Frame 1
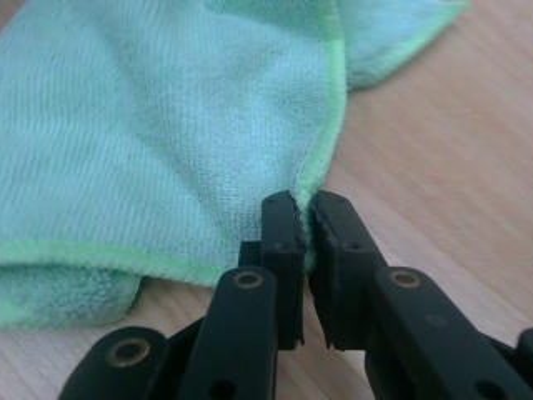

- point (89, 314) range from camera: 0.093 meters
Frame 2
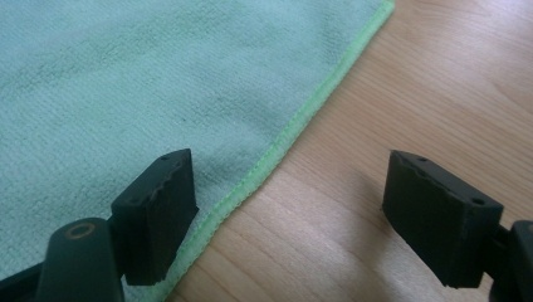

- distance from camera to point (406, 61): 0.139 meters
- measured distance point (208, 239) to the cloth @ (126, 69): 0.078 meters
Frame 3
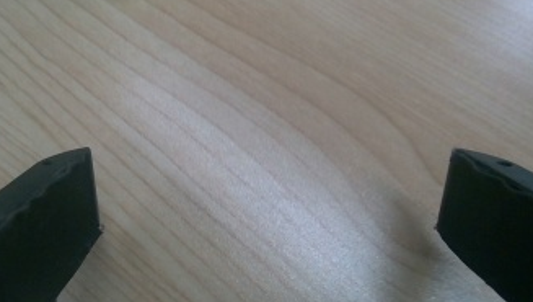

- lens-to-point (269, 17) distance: 0.142 meters
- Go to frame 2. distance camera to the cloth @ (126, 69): 0.115 meters
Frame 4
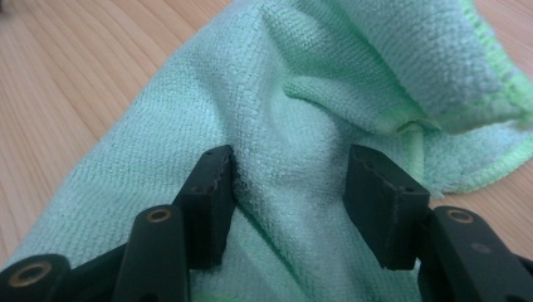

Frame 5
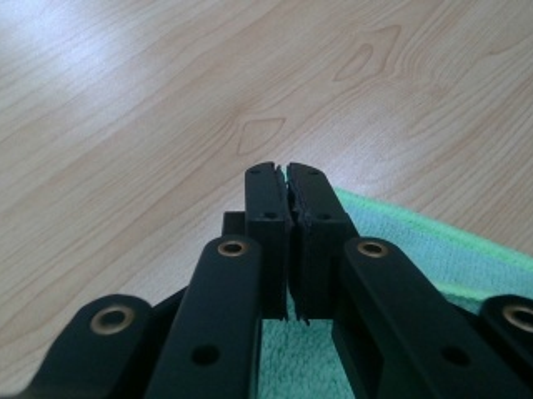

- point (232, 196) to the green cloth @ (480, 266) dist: 0.102 meters
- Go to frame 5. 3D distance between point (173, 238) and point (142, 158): 0.044 meters
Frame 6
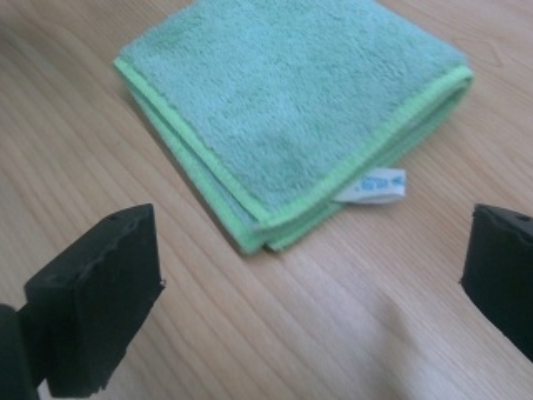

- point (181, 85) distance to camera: 0.168 meters
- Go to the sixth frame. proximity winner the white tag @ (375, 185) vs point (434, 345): point (434, 345)
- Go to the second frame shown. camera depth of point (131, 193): 0.065 meters
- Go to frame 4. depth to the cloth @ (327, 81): 0.099 meters
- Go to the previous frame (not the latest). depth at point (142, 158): 0.168 meters
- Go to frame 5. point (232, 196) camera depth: 0.160 meters
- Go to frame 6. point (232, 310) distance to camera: 0.138 meters
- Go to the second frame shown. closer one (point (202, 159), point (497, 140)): point (202, 159)
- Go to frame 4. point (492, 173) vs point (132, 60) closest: point (492, 173)
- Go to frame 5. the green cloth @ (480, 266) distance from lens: 0.136 meters
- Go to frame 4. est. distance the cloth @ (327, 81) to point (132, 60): 0.107 meters
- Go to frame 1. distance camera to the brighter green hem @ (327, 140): 0.109 meters
